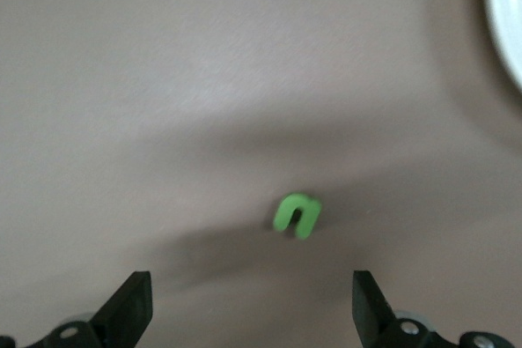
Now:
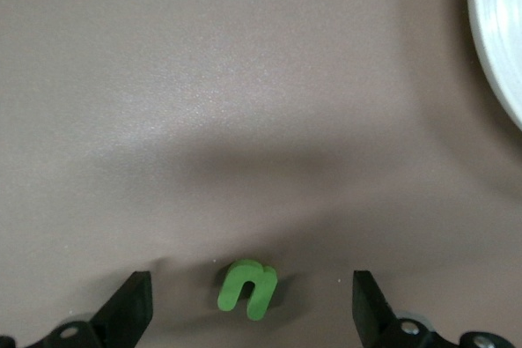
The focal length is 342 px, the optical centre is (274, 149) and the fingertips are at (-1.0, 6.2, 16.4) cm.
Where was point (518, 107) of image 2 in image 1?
out of view
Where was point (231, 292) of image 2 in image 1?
[284, 216]
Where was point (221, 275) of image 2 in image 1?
[275, 204]
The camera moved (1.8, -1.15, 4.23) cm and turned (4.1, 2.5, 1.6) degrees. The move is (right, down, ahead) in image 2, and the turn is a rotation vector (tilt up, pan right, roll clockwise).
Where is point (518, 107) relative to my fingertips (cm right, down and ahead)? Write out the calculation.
Match in image 1: out of view, so can't triangulate
Depth ≈ 15.2 cm
Right of the camera ≈ 11.0 cm
Down from the camera ≈ -1.9 cm
From the fingertips = (right, down, depth) - fingertips = (11.0, -1.9, 15.2) - (-1.0, 6.2, 16.4) = (12.0, -8.1, -1.2) cm
Between the fingers? no
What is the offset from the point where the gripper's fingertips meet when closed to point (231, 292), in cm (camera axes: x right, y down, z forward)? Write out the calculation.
Match in image 1: (284, 216)
Lens distortion: small
Without the rotation = (284, 216) rotated by (-4.1, -2.5, -1.6) degrees = (271, 242)
Disparity in y = 242 - 292 = -50 px
Pixels from centre = 242 - 149 = 93 px
Depth = (focal length × move down - pixels from centre × move ahead) / disparity = (342 × (-1.15) - 93 × 4.23) / (-50) = (-393.3 - 393.39) / (-50) = -786.69 / (-50) = 15.7 cm
Right of the camera = (x - centre x) × depth / focal length = (231 - 274) × 15.7 / 342 = -2.0 cm
Down from the camera = (y - centre y) × depth / focal length = (292 - 149) × 15.7 / 342 = 6.6 cm
From the fingertips = (right, down, depth) - fingertips = (-2.0, 6.6, 15.7) - (-1.0, 6.2, 16.4) = (-1.0, 0.4, -0.7) cm
Between the fingers? yes
